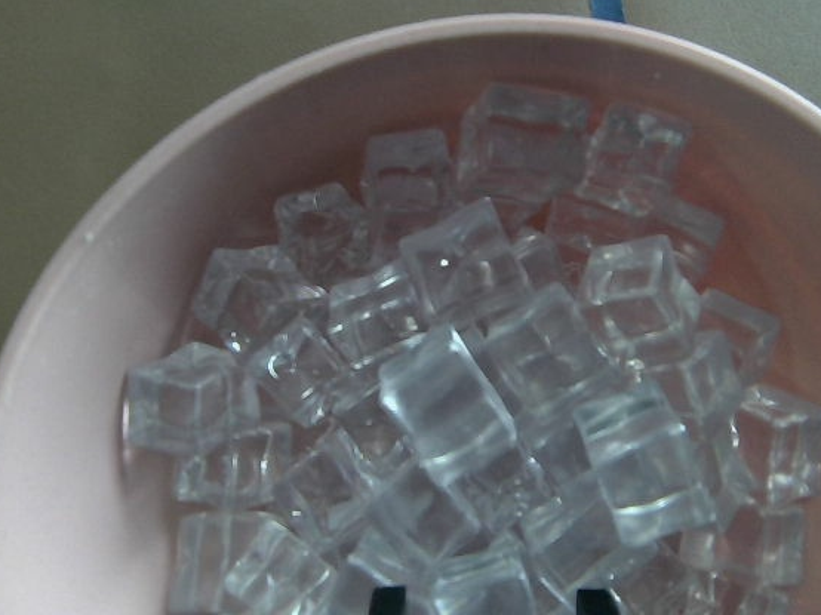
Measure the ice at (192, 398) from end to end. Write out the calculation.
Real size ≈ 2.9 cm
Endpoints: (126, 430), (240, 377)
Size in the image = √((240 − 126)² + (430 − 377)²) = 126 px
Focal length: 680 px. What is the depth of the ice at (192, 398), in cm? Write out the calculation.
Distance from the camera = focal length × real size / size in the image = 680 × 2.9 / 126 = 15.7 cm
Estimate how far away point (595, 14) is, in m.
0.217
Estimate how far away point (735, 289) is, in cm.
18.1
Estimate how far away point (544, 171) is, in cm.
16.0
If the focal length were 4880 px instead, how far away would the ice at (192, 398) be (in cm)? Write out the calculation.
Distance from the camera = focal length × real size / size in the image = 4880 × 2.9 / 126 = 112.3 cm
